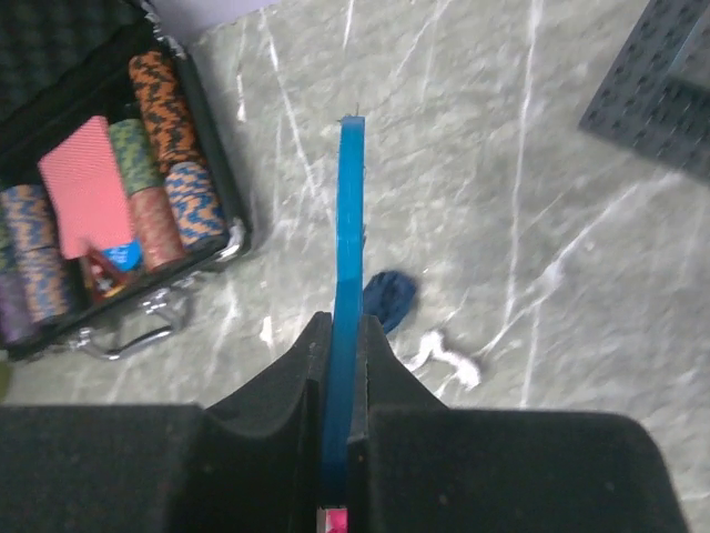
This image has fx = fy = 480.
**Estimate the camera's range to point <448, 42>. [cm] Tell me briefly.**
The depth of point <448, 42> is 36.5 centimetres.

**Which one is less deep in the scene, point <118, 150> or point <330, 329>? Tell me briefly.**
Between point <118, 150> and point <330, 329>, the lens is nearest to point <330, 329>.

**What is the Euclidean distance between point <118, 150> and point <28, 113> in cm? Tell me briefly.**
Point <28, 113> lies at a distance from point <118, 150> of about 12.4 centimetres.

